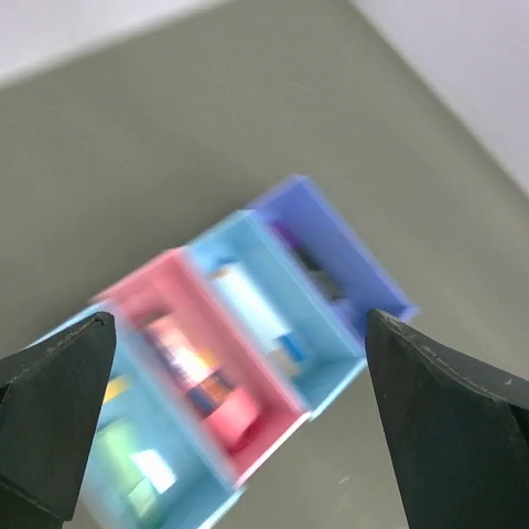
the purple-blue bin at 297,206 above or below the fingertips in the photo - Above.
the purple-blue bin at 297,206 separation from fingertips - 31 cm.
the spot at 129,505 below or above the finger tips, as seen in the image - Below.
